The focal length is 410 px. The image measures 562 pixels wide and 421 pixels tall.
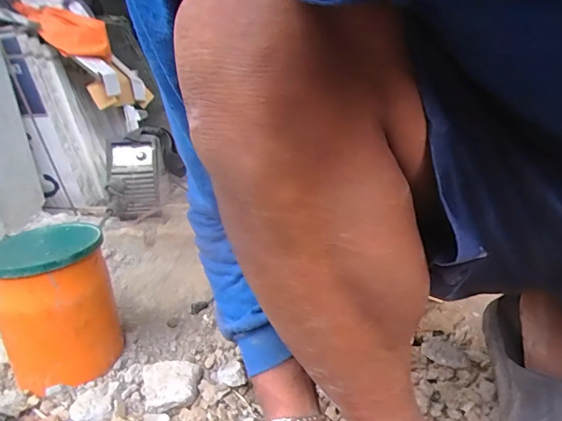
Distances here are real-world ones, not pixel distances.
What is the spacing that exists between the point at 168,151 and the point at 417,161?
120.0 centimetres

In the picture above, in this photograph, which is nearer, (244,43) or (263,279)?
(244,43)

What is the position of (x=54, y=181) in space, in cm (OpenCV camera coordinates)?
(-79.5, -10.0, 145.4)

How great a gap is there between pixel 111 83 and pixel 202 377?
1136mm

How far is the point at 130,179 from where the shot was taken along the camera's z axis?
1.138m

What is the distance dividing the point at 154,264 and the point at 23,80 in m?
0.830

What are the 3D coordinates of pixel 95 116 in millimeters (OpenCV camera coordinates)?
(-724, -365, 1615)

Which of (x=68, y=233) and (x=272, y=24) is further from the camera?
(x=68, y=233)

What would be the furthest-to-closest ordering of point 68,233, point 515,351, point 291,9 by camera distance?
point 68,233
point 515,351
point 291,9

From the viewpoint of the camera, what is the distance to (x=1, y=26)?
1255 mm

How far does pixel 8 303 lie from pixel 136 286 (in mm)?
364

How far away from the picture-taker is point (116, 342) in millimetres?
711

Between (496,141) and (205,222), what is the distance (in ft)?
0.777

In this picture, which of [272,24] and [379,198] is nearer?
[272,24]

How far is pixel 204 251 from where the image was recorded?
1.247ft

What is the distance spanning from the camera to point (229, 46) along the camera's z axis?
16.8 cm

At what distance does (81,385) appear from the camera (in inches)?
24.83

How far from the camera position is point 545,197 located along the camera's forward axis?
28.3 centimetres

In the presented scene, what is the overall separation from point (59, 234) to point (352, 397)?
59.2 cm

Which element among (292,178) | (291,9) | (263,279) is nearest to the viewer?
(291,9)

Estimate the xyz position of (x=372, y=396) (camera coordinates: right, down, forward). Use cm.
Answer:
(6.5, 13.1, 29.2)

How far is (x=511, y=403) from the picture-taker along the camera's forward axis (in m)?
0.471

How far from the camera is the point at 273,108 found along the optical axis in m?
0.170
